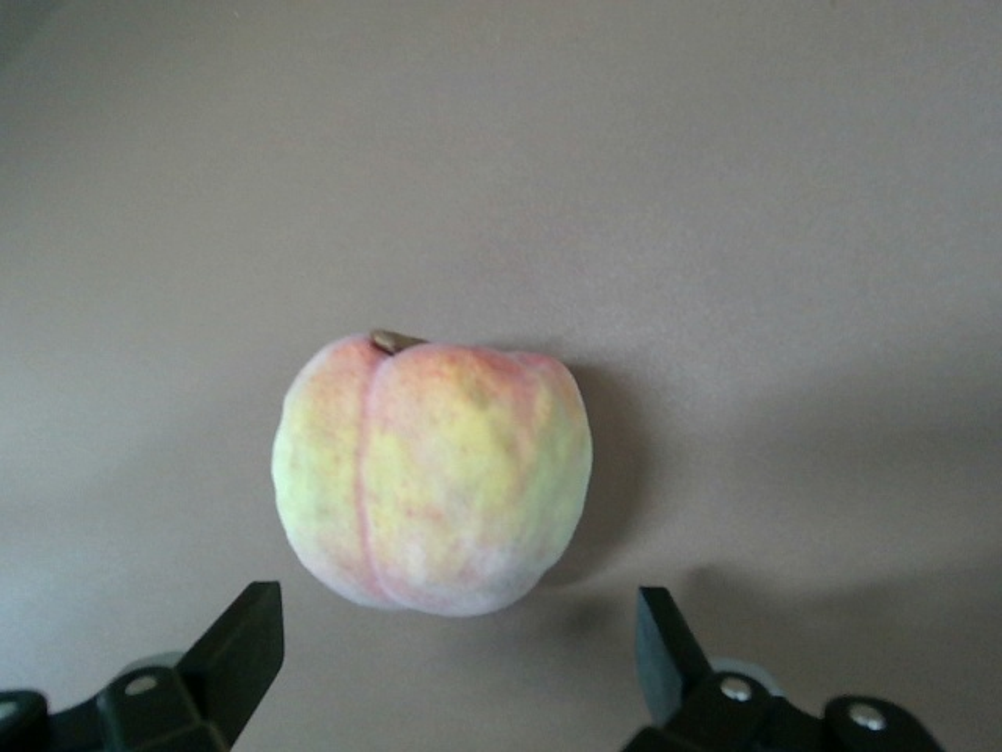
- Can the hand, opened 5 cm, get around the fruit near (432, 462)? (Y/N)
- N
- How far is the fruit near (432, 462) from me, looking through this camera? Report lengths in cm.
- Roughly 12.5 cm from the viewpoint.
